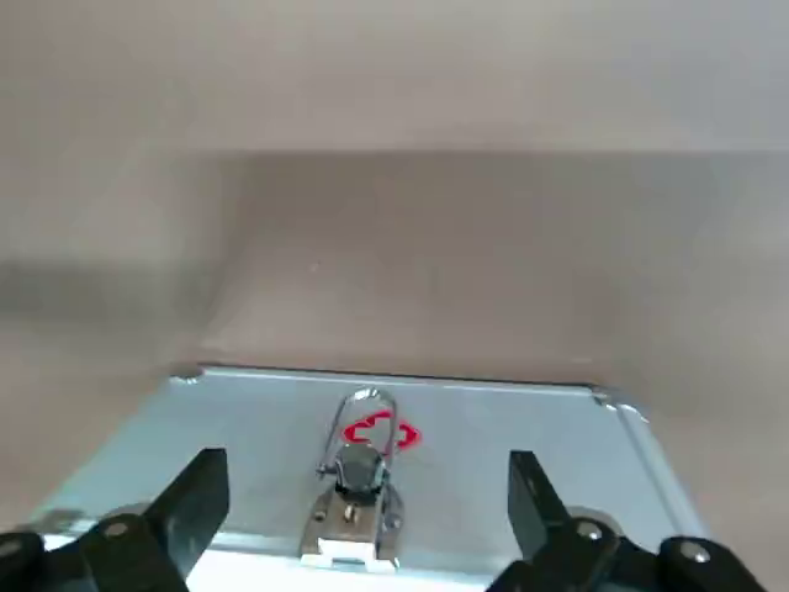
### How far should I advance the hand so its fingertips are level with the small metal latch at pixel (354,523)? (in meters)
0.015

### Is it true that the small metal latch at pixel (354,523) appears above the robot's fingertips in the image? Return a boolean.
false

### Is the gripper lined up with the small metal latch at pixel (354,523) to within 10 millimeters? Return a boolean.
false

